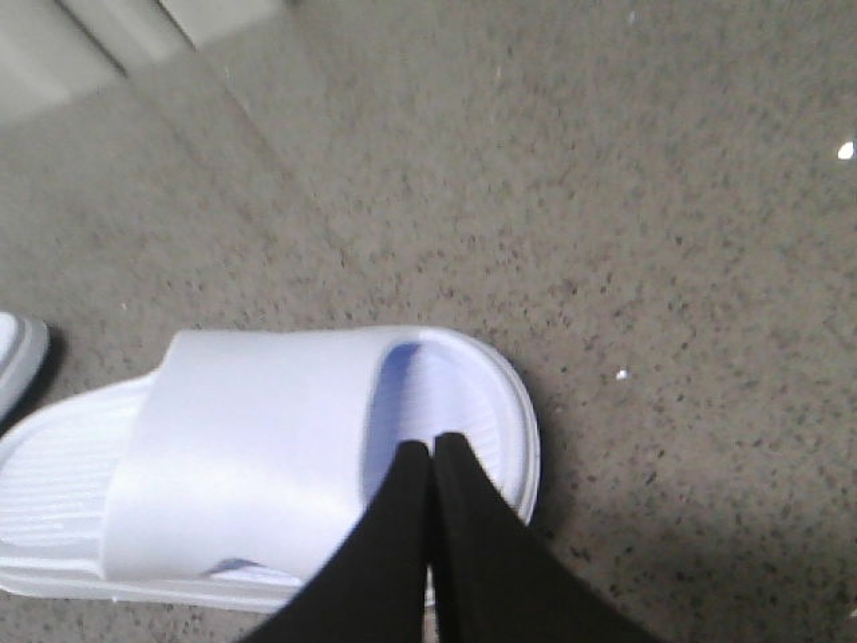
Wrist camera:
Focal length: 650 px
Prompt: Along the approach direction, how far must the gripper still advance to reach the slipper near (204, 481)?
Response: 69 millimetres

Prompt: Does aligning the hand with the slipper near (204, 481) involve moving right?
Response: no

